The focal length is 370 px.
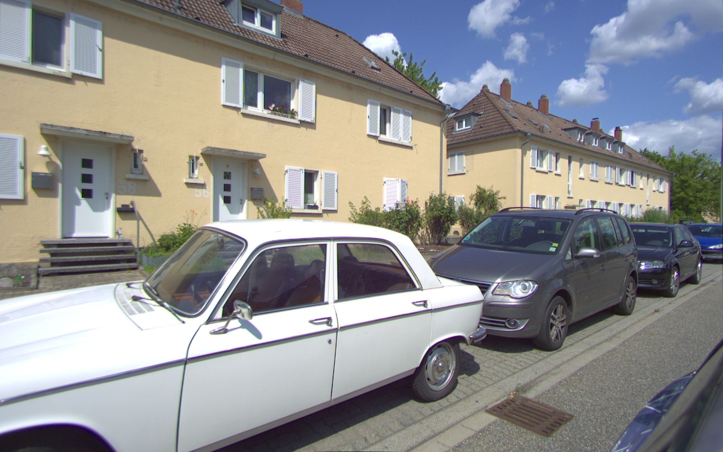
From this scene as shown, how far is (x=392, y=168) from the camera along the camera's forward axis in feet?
50.0

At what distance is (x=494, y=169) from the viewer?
2331 cm

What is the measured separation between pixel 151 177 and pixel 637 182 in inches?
1508

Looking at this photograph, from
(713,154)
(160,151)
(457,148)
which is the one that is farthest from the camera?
(713,154)

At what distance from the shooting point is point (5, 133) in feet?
26.0

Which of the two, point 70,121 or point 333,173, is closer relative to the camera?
point 70,121

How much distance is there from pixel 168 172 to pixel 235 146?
2.04 m

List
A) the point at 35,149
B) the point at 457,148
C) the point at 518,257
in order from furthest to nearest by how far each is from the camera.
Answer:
the point at 457,148 > the point at 35,149 > the point at 518,257

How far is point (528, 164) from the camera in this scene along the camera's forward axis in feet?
74.7

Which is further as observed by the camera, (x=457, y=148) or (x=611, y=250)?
(x=457, y=148)

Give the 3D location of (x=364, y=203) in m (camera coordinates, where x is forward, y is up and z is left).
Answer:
(14.35, 0.66, -0.30)

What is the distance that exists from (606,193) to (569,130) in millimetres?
5617

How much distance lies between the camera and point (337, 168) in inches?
531

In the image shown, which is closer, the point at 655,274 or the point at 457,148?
the point at 655,274

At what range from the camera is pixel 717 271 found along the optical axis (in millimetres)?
11150

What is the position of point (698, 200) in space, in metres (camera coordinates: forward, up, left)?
(41.08, 2.21, -37.57)

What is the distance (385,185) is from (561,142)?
53.0 ft

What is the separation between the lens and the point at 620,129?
1553 inches

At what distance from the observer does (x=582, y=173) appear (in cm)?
2722

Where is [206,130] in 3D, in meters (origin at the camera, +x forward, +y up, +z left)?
(10.60, 2.47, 4.27)

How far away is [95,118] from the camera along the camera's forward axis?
892cm

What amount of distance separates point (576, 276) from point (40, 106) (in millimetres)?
10836

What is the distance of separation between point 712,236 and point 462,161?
1370 cm
